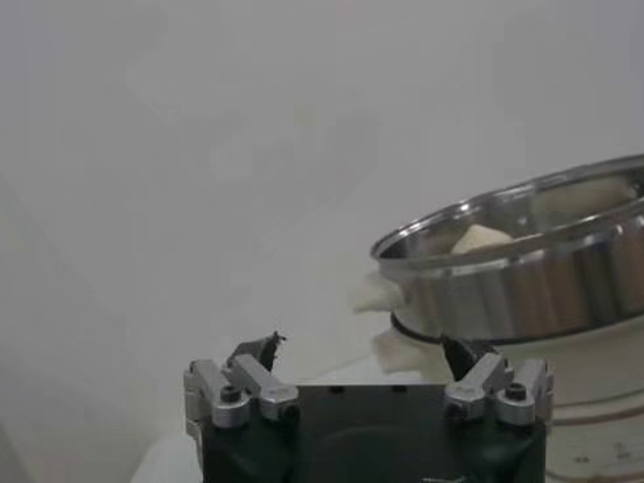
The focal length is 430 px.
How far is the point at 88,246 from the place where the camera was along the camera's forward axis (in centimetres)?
66.7

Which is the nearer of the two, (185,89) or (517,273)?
(517,273)

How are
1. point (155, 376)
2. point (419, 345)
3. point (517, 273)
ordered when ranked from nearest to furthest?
point (517, 273) < point (419, 345) < point (155, 376)

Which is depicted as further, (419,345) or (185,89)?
(185,89)

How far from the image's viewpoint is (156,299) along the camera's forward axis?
69.0 cm

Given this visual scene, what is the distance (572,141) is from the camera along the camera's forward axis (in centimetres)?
72.1

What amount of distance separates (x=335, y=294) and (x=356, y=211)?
14.1 centimetres

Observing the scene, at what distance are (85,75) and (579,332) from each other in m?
0.69

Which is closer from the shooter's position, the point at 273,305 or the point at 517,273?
the point at 517,273

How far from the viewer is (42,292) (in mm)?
670

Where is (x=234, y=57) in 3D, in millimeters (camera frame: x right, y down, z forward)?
(-132, -277, 654)

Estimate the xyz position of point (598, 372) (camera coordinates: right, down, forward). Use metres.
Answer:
(0.185, 0.087, 0.278)

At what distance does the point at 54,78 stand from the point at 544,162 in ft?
2.56

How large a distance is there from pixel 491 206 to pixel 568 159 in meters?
0.33

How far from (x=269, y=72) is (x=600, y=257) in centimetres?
54.3

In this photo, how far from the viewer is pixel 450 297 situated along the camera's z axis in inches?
12.26

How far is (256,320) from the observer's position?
0.71 meters

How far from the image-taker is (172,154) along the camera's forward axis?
663mm

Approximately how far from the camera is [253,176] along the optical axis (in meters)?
0.68

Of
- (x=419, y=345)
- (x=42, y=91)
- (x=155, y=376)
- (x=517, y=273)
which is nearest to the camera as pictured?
(x=517, y=273)

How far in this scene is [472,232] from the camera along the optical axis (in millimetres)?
466

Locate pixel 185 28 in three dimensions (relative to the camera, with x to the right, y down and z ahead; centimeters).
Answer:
(-20.1, -31.4, 64.2)

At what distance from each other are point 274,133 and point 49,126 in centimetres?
32.7
